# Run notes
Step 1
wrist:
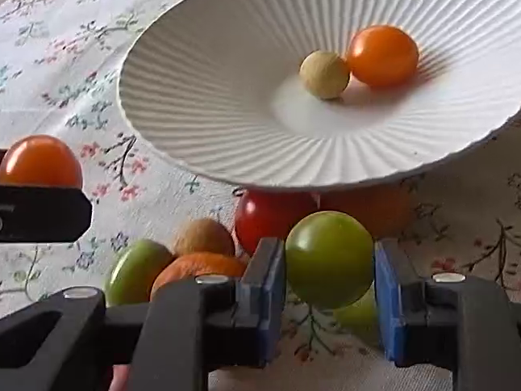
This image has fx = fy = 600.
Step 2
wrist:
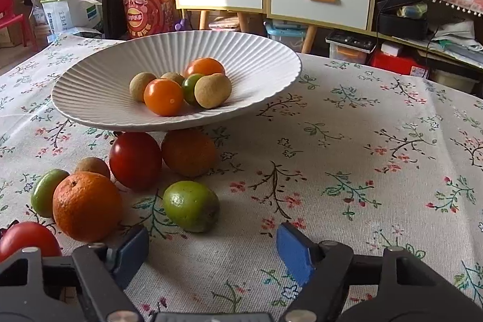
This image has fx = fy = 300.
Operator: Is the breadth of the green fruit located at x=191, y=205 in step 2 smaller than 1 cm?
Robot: no
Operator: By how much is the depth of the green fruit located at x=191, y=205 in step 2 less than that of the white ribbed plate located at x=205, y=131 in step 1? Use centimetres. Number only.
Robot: 11.6
